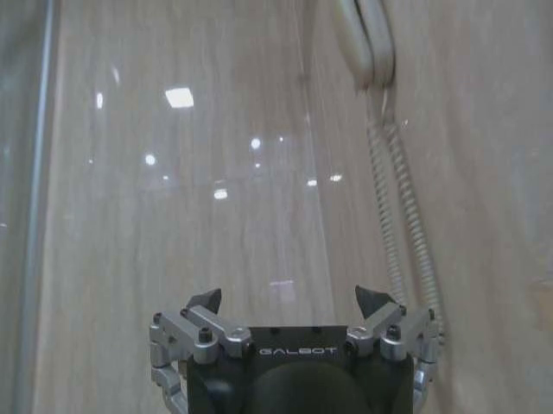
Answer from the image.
| sensor-to-pixel <514, 258> distance | 250 mm |
| measured depth of pixel <121, 49> | 1124 mm |
| pixel <514, 258> distance from pixel <454, 391> | 166 mm |
| pixel <143, 182> camera depth | 1021 mm |
| depth order pixel <38, 328> vs pixel <62, 47> - farther | pixel <62, 47> |
| camera depth of pixel <454, 391> | 346 mm |
